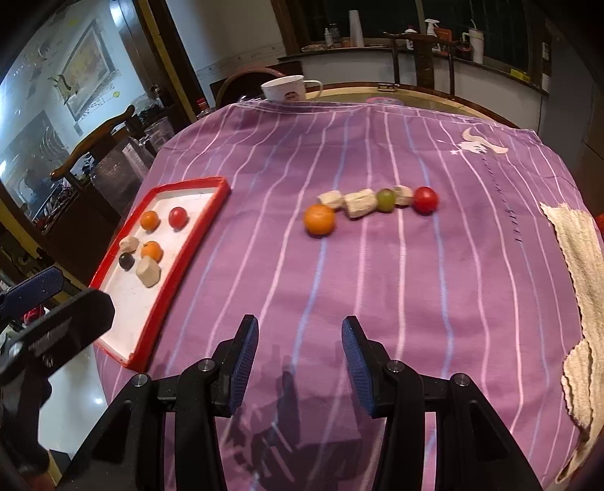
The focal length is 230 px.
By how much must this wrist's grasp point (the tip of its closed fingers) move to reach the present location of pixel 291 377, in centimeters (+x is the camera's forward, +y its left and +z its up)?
(4.6, 0.6, -6.0)

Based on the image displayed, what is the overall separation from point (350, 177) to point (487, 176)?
0.217 metres

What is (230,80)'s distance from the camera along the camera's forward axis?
1.337 m

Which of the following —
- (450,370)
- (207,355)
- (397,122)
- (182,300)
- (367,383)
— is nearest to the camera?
(367,383)

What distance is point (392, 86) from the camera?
0.614 meters

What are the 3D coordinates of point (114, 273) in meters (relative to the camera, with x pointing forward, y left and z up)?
(0.314, 0.325, -0.023)

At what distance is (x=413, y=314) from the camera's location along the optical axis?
0.181 m

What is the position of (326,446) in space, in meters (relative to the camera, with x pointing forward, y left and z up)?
(0.136, -0.022, -0.143)

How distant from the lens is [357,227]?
250mm

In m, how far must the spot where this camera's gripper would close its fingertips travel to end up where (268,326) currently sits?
0.087

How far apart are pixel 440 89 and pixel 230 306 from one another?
5.284 ft

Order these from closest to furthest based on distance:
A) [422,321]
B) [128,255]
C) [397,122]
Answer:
[422,321]
[128,255]
[397,122]

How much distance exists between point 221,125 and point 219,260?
0.373 meters

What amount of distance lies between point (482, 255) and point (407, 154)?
20.3 centimetres

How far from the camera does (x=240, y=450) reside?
0.472ft

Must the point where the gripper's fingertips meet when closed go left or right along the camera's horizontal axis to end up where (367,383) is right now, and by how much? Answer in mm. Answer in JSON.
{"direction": "right", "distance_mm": 23}

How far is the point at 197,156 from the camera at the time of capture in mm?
420

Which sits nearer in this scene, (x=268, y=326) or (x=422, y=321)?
(x=422, y=321)

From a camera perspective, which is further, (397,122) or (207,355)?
(397,122)

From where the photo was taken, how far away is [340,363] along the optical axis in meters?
0.171

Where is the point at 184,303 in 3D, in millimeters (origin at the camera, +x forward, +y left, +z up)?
(243, 132, -50)

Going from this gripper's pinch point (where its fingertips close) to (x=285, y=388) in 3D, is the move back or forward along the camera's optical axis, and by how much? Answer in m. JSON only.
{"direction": "forward", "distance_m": 0.042}

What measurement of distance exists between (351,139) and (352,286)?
0.927ft

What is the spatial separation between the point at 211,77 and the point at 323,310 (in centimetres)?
207.5

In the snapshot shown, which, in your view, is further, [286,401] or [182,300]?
[182,300]

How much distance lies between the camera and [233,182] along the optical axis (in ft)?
1.165

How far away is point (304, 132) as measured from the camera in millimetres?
422
